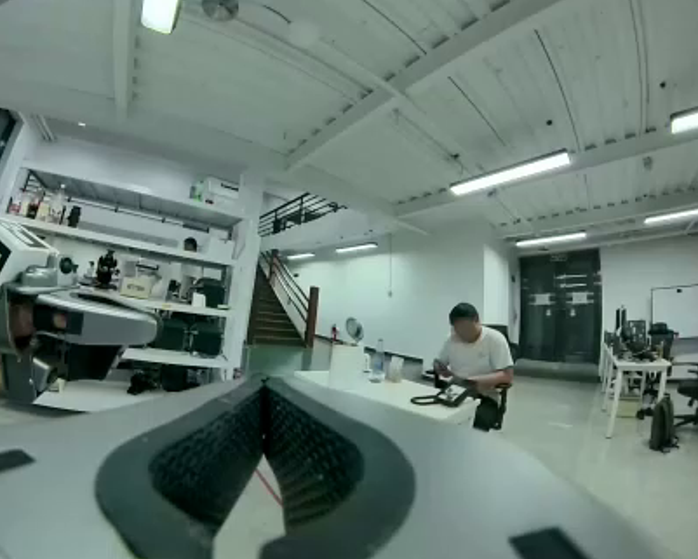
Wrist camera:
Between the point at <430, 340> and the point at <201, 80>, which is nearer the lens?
the point at <201, 80>

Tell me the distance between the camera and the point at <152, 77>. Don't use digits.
one hundred forty-four centimetres

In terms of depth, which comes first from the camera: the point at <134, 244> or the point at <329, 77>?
the point at <134, 244>

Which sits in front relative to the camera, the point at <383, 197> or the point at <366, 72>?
the point at <366, 72>

